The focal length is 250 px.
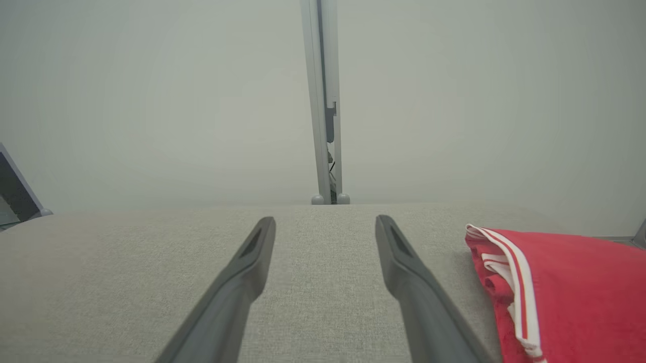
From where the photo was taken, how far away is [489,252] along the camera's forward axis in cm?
24.7

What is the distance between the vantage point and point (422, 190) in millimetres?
710

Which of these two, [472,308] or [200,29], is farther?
[200,29]

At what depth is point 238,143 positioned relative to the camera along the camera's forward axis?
68.8cm

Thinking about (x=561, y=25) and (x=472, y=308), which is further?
(x=561, y=25)

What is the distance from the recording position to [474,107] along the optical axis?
593 mm

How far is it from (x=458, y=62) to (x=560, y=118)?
0.957 feet

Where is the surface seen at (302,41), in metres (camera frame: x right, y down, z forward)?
(-0.045, -0.373, 0.574)

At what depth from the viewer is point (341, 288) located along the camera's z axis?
0.271m

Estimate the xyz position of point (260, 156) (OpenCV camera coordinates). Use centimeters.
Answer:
(-17.3, -12.9, 70.1)

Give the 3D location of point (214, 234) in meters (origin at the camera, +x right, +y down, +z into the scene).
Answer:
(-0.163, 0.050, 0.379)

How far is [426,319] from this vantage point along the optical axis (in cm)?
6.7

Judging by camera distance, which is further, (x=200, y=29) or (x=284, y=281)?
(x=200, y=29)

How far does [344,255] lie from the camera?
317 mm

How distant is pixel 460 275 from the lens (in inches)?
10.99

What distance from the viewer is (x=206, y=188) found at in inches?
29.75

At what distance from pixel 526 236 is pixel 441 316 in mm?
256

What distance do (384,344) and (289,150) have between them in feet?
1.850

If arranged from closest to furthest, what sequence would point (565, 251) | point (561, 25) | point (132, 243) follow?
point (565, 251) → point (132, 243) → point (561, 25)

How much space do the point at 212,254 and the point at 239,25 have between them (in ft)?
1.747

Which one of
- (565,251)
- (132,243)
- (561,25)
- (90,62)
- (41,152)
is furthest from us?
(41,152)

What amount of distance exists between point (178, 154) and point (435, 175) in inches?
28.71

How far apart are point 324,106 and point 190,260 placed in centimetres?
49.1
